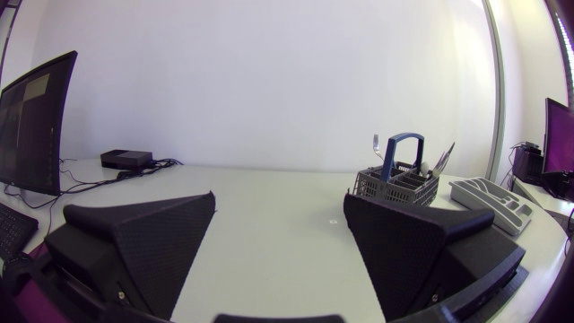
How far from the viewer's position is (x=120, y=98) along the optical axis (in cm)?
74.4

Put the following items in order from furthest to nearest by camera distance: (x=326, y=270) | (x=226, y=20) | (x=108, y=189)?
1. (x=226, y=20)
2. (x=108, y=189)
3. (x=326, y=270)

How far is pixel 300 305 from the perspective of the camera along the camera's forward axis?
0.215 metres

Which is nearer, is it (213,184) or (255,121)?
(213,184)

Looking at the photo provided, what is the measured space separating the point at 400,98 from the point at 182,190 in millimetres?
923

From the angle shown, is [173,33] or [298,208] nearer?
[298,208]

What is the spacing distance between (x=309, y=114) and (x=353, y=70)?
260 millimetres

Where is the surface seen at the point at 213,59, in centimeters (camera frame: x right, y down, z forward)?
(-26.0, -34.4, 72.6)

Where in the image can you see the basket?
(395, 183)

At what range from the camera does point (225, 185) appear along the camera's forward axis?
0.632 m

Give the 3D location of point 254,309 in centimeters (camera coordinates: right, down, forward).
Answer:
(-3.2, 21.7, 20.4)

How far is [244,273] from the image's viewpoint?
276 millimetres

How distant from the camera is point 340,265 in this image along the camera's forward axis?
0.972 ft

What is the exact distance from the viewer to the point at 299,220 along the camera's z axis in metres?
0.451

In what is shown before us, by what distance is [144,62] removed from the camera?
0.716 m

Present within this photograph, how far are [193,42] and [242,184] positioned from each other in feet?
1.974

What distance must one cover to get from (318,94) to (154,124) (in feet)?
2.327

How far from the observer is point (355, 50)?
2.376 feet
